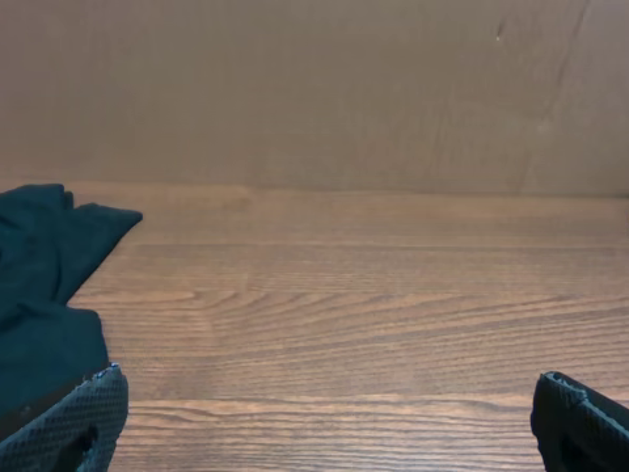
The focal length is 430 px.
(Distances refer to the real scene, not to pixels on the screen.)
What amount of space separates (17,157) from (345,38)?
46.1 centimetres

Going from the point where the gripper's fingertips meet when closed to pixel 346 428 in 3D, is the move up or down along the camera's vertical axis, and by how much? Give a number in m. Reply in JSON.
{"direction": "down", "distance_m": 0.093}

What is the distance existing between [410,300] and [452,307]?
39mm

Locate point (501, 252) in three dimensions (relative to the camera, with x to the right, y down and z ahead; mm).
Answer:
(219, 19, 490)

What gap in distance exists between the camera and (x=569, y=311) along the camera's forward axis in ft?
1.298

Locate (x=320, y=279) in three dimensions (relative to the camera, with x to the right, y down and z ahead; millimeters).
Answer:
(6, 44, 426)

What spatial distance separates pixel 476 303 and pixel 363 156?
0.908ft

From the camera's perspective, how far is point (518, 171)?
24.36 inches

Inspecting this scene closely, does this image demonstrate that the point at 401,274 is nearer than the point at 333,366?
No

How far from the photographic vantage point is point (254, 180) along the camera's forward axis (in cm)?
61.1

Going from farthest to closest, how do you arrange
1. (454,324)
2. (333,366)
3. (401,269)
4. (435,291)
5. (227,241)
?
(227,241)
(401,269)
(435,291)
(454,324)
(333,366)

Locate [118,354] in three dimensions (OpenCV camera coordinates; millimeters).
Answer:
(-148, 90, 328)

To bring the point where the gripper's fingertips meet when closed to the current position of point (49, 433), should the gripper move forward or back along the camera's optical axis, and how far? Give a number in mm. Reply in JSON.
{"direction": "back", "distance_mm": 24}

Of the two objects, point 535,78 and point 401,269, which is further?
point 535,78

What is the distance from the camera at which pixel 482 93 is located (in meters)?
0.554

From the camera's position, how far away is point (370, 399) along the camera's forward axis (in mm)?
300

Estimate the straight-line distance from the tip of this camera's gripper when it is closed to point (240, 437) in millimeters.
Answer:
205

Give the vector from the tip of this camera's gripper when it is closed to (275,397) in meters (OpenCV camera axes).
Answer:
(-0.030, 0.079, 0.204)

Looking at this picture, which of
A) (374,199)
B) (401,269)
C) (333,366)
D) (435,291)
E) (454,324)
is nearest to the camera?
(333,366)

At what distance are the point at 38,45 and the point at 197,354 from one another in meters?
0.430

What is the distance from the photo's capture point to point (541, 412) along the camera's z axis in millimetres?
90

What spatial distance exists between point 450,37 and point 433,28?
0.025m

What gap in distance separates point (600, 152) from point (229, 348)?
597 mm

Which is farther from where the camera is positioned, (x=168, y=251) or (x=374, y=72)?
(x=374, y=72)

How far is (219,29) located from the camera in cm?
50.3

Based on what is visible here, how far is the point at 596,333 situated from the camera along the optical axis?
37.1 centimetres

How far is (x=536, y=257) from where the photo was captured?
0.481m
